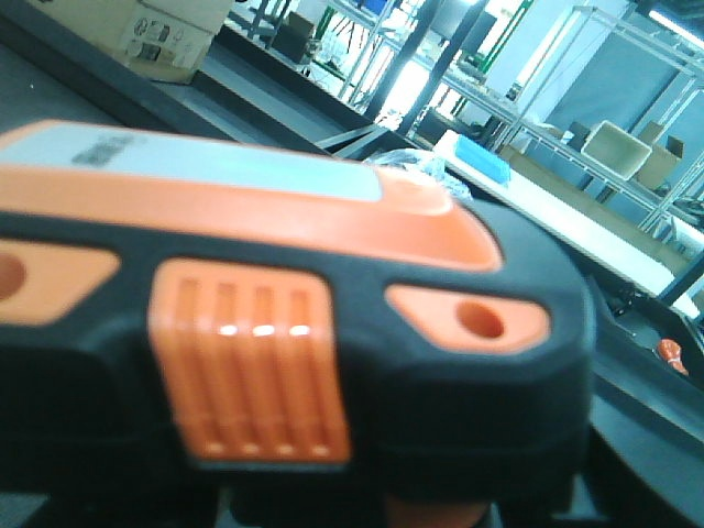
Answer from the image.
(1) Let me know the depth of the point at (661, 367). Report lengths in centimeters.
Solution: 98
(2) How far from the camera would you say the point at (307, 409) is? Report lengths in centimeters.
Solution: 6
(3) Range to the point at (24, 177)? Report lengths in centimeters.
Solution: 7
(4) Tell which is farther away: the point at (657, 508) or the point at (276, 128).
Solution: point at (276, 128)
(5) Tell me how far into the scene the point at (265, 292) sits, measured from the camera. Report lengths in centimeters.
Solution: 6
(6) From the camera, how far is the point at (200, 463)? Report lengths in centimeters.
Solution: 7
(7) Give an estimate of the distance between the point at (661, 367) and the point at (265, 292). Report lengths in centimeters.
Solution: 110
